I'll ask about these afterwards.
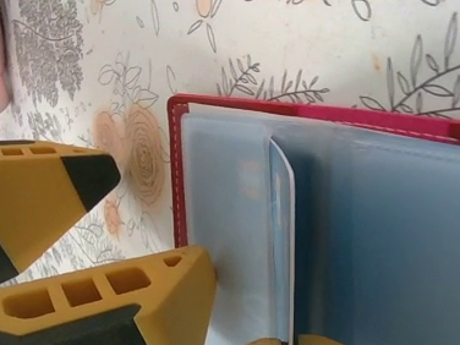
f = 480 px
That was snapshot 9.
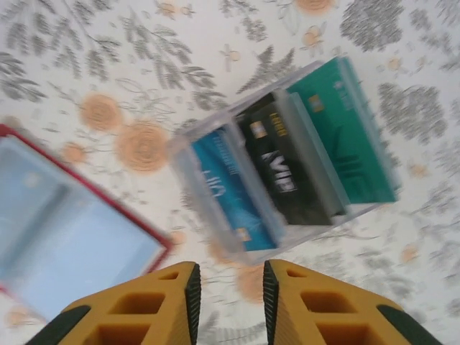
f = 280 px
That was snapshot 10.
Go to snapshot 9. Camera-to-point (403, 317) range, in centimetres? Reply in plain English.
The range from the camera to point (403, 317) is 9.6 cm.
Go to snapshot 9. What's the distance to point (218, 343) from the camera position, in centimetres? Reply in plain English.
The estimated depth of point (218, 343) from the camera is 16.5 cm.
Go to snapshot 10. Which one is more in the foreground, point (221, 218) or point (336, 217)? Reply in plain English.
Of point (221, 218) and point (336, 217), the one in front from the camera's view is point (336, 217).
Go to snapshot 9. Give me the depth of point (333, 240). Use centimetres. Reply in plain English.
Seen from the camera, point (333, 240) lies at a depth of 11.0 cm.
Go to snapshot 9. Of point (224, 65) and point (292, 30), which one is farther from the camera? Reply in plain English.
Between point (292, 30) and point (224, 65), the greater distance from the camera belongs to point (224, 65).
